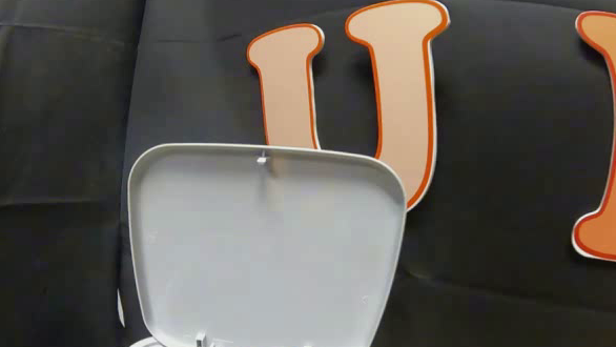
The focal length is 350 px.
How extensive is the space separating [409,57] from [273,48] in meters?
0.226

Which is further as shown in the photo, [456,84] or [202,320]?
[456,84]

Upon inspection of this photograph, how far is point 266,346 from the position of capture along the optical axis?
0.239 meters

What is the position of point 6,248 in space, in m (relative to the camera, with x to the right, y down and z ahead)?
(-0.534, 0.137, 0.408)

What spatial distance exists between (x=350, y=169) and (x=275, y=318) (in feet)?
0.457

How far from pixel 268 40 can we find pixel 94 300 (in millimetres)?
661

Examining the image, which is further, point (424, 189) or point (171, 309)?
point (424, 189)

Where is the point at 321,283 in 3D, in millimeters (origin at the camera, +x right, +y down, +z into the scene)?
(11, 89, 231)

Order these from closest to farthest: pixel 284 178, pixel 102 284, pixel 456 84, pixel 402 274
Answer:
1. pixel 284 178
2. pixel 456 84
3. pixel 402 274
4. pixel 102 284

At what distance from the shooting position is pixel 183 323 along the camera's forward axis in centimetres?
24.1

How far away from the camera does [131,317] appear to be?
590 millimetres

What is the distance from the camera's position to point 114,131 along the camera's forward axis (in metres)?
0.601

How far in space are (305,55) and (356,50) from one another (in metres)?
0.080

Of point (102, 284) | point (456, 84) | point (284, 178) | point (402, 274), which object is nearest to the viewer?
point (284, 178)

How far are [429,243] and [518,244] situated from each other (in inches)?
4.42

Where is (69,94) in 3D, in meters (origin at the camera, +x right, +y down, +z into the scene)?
(-0.444, -0.192, 0.513)

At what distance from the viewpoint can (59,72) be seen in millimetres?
490

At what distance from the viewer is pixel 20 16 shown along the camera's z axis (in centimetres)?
40.3

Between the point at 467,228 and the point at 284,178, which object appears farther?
the point at 467,228

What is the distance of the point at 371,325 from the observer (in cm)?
23.2

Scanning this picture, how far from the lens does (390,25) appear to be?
1.149 ft

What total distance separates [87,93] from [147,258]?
509 millimetres

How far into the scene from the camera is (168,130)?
23.09 inches
